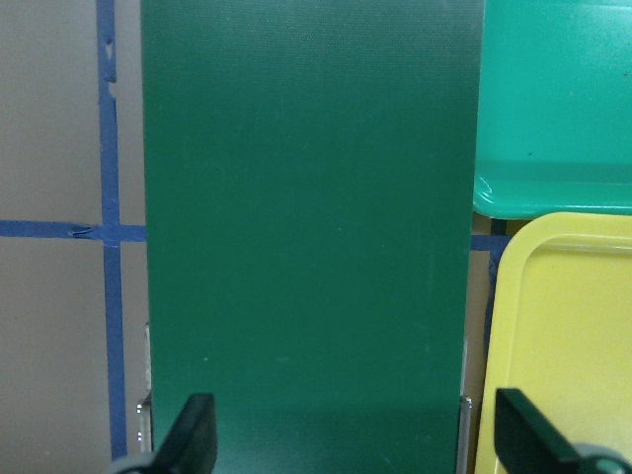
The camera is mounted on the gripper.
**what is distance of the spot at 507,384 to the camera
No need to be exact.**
approximately 274 millimetres

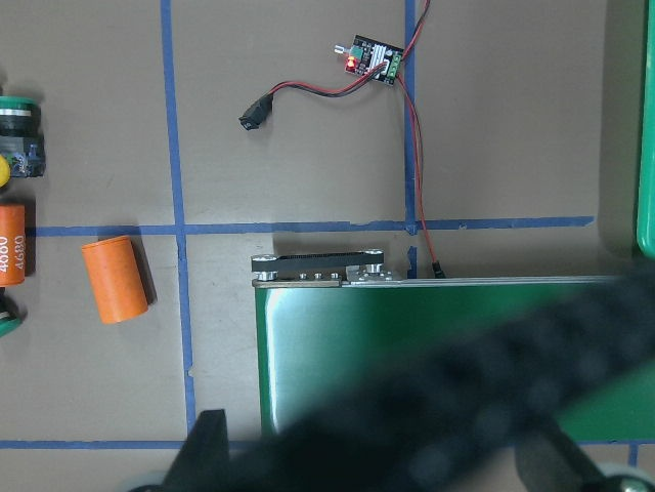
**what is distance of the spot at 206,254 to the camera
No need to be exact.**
approximately 500 millimetres

